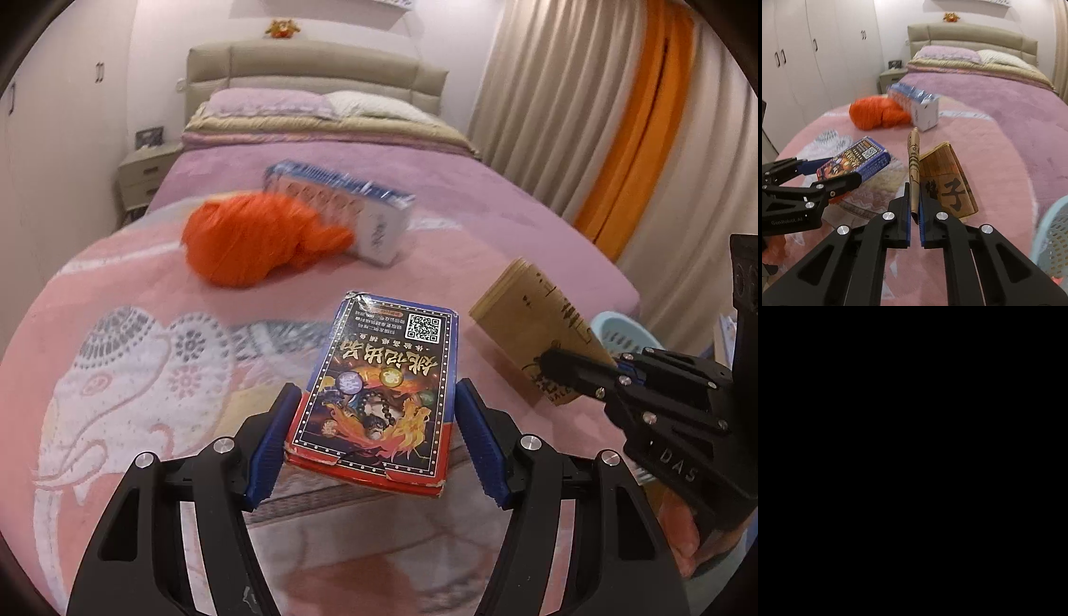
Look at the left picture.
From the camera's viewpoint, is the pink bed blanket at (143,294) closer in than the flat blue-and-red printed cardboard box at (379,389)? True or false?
False
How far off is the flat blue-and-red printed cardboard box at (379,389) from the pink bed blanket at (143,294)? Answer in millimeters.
About 201 millimetres apart.
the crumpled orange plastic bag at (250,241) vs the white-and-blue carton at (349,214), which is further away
That would be the white-and-blue carton.
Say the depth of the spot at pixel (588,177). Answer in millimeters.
It's roughly 1378 millimetres from the lens.
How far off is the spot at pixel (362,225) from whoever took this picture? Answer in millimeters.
It's 226 millimetres away.
